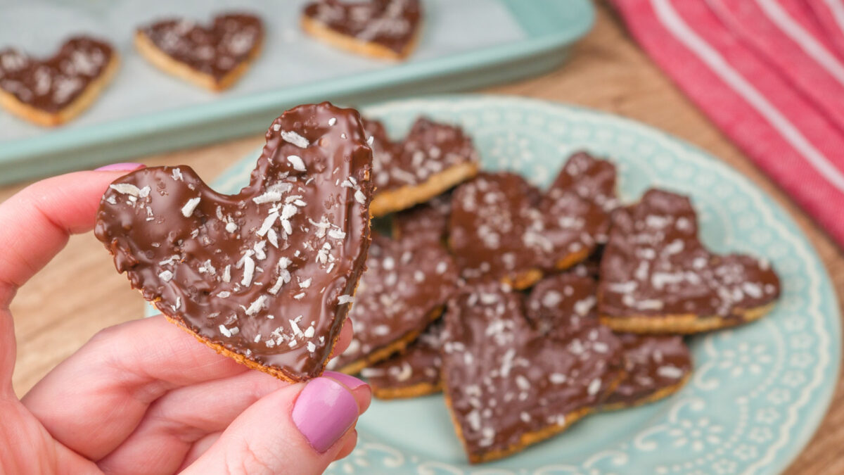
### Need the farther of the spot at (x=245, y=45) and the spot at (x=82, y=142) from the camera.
Probably the spot at (x=245, y=45).

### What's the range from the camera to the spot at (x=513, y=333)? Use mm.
Estimated at 350 mm.

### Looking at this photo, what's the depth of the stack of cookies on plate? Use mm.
It's roughly 374 mm from the lens.

